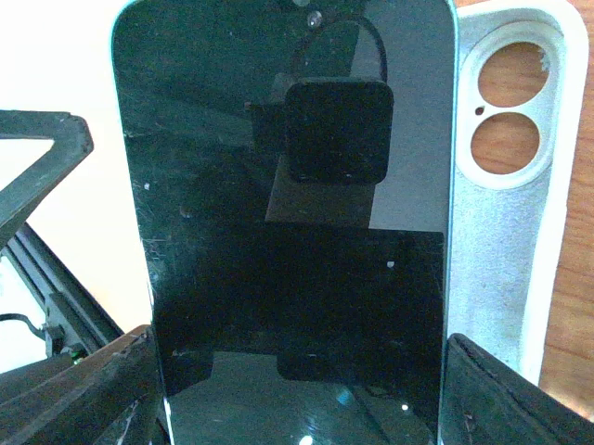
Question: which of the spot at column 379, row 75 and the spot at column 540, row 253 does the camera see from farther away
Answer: spot at column 540, row 253

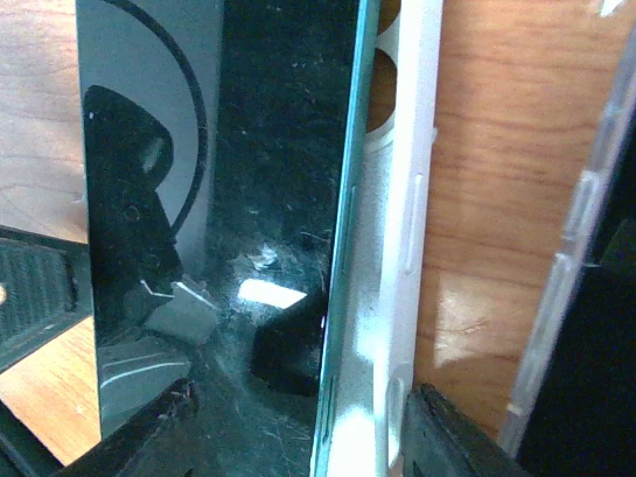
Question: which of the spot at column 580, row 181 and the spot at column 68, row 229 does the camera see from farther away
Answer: spot at column 68, row 229

